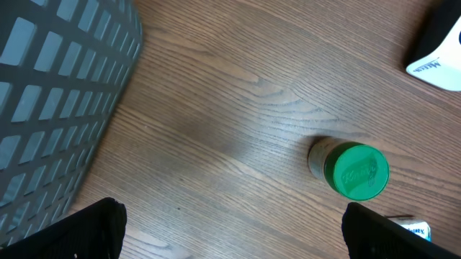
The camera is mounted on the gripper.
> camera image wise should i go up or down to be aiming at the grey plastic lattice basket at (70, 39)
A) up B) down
A)
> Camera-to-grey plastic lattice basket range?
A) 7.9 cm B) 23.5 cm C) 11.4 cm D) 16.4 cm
D)
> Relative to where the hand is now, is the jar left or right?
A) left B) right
B)
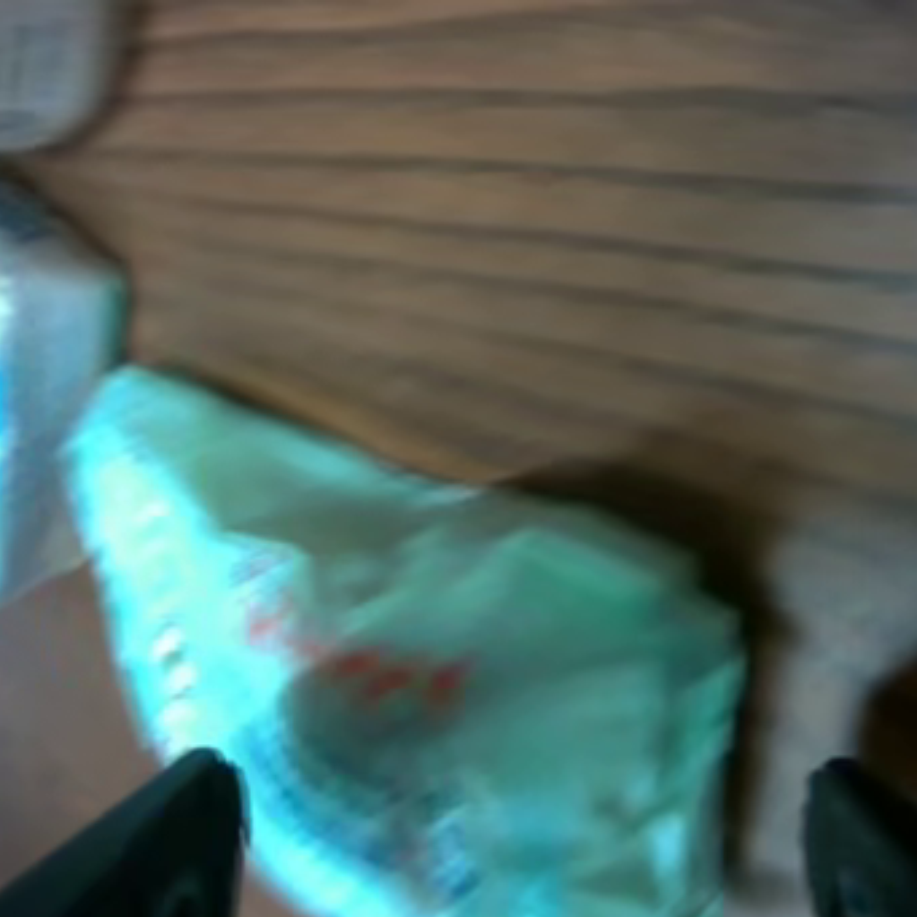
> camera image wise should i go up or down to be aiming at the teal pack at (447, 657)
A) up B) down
A)
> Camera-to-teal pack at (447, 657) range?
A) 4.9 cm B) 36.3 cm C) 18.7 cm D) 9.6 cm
D)
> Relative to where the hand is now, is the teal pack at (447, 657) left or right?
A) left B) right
A)
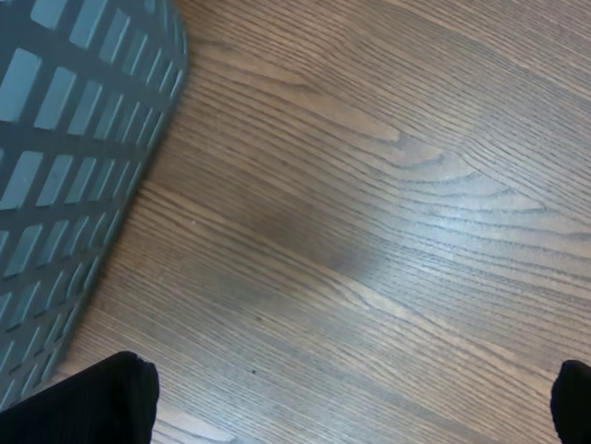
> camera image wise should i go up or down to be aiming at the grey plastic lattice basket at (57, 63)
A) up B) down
A)
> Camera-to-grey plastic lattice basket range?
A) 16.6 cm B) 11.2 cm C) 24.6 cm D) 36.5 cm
A)
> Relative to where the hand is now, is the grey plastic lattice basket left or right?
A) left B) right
A)
